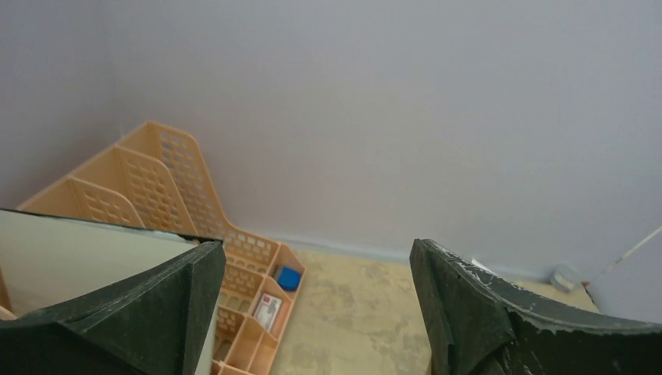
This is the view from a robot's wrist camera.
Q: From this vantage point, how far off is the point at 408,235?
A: about 0.798 meters
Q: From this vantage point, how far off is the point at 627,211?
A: about 0.765 meters
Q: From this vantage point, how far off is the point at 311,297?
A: about 0.690 meters
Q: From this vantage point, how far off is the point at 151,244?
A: about 0.347 meters
